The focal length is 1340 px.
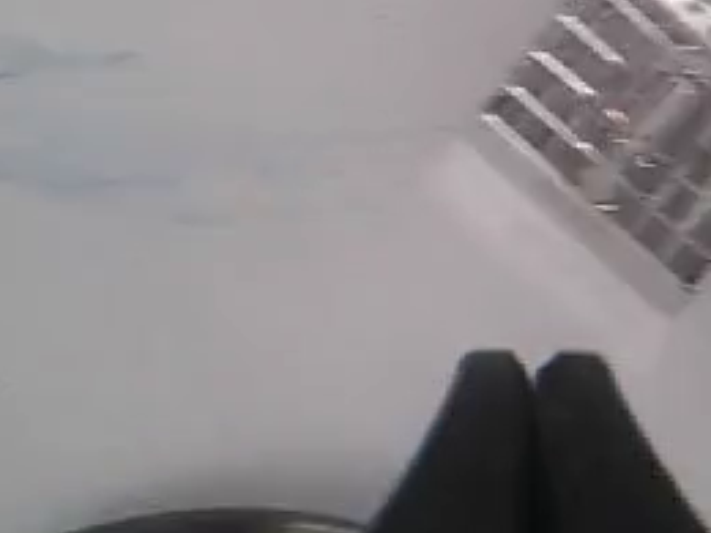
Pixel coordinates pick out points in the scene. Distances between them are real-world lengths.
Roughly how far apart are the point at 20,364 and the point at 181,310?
4.6cm

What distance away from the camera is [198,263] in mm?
398

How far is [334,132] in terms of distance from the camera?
0.446 m

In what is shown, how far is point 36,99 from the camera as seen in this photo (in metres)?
0.409

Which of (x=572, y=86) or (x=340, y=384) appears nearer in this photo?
(x=340, y=384)

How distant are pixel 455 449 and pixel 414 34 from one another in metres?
0.401

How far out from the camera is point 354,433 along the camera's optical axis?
38.6 cm

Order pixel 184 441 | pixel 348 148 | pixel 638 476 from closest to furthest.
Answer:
pixel 638 476 < pixel 184 441 < pixel 348 148

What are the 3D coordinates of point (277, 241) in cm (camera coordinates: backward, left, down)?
(-41.3, 2.3, -0.8)

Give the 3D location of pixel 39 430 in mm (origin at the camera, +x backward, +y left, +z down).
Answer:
(-354, 77, 39)

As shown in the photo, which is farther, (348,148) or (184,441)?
(348,148)

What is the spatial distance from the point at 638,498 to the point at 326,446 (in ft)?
0.963

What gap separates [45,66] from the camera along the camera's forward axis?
41.7cm

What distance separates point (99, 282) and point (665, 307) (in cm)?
19.2

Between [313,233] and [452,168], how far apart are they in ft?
0.208

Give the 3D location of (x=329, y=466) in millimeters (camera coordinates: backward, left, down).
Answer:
(-378, 6, 53)

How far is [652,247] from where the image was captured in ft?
1.483

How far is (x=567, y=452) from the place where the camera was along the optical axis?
9.7cm

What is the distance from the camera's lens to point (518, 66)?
1.570 ft

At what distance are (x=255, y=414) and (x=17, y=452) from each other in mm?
62

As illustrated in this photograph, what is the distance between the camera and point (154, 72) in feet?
1.415

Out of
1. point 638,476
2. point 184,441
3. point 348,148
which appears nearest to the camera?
point 638,476
